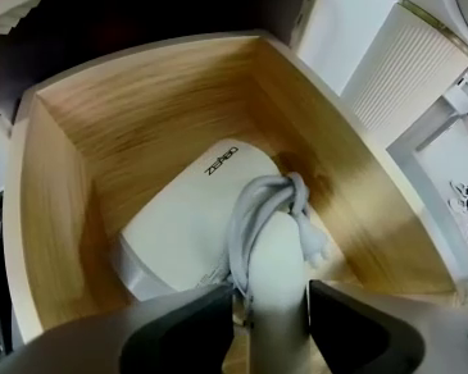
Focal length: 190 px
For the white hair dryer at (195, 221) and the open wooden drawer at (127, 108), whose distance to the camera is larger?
the open wooden drawer
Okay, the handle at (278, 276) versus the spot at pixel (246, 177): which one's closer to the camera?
the handle at (278, 276)
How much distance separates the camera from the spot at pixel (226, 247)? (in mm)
~97 mm
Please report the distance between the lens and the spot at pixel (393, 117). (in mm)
~468 mm
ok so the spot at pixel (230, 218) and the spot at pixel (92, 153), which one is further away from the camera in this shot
the spot at pixel (92, 153)
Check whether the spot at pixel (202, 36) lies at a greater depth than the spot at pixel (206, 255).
yes
